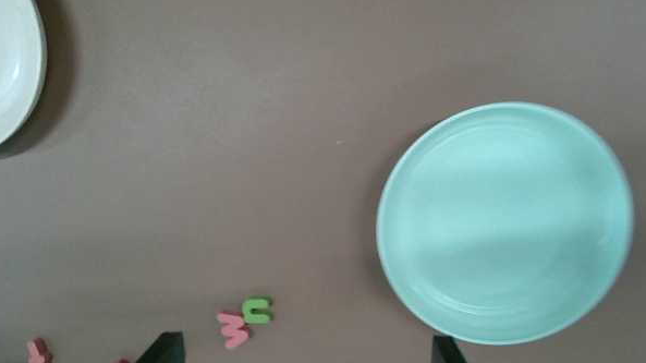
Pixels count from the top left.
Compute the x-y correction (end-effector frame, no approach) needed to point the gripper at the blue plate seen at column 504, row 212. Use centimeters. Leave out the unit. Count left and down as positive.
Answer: (-15.2, -2.0)
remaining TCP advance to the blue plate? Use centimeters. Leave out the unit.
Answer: 19.2
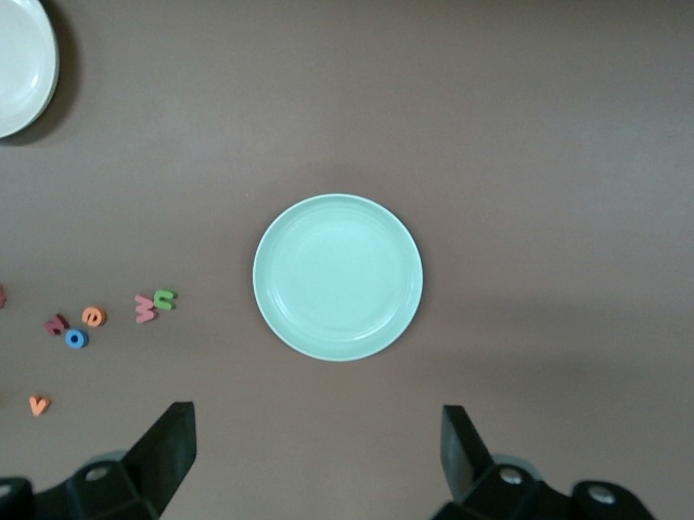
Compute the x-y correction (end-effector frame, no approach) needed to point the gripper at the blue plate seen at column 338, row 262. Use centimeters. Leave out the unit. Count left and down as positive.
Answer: (-0.1, -1.8)
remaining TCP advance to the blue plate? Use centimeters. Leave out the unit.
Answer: 34.8
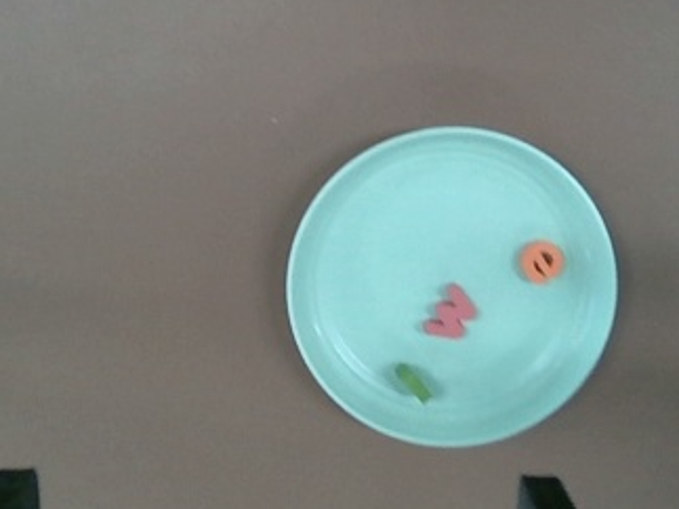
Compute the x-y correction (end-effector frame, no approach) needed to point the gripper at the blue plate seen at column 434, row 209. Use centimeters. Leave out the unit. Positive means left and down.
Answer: (-7.3, -1.2)
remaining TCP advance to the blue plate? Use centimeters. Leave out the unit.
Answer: 34.5
